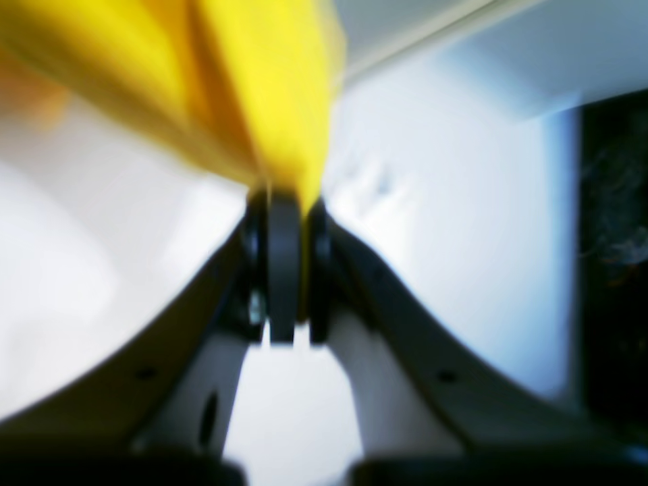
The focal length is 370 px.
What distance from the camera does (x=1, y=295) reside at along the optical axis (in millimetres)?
275

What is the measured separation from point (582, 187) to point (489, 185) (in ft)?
1.917

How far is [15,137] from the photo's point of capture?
0.282m

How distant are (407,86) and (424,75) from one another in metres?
0.058

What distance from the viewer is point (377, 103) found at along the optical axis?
59.5 centimetres

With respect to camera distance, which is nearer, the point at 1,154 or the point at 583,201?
the point at 1,154

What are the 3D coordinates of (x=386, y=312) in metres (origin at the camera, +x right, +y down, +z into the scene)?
(0.012, 0.013, 0.071)

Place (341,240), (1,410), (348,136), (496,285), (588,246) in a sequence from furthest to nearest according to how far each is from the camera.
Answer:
(588,246) → (496,285) → (348,136) → (1,410) → (341,240)

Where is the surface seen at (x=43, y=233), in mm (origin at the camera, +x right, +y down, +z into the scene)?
(-240, -8, 298)

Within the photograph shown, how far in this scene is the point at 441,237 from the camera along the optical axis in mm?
695

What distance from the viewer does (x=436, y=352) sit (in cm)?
6.3

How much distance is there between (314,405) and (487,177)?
602 millimetres

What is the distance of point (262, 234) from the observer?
0.308ft

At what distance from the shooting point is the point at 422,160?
663mm

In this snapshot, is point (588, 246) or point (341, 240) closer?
point (341, 240)

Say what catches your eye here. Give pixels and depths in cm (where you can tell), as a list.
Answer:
- white table [435, 203]: 68.4 cm
- t-shirt [239, 82]

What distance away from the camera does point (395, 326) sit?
68 millimetres

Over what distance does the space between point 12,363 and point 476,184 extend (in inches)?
30.98
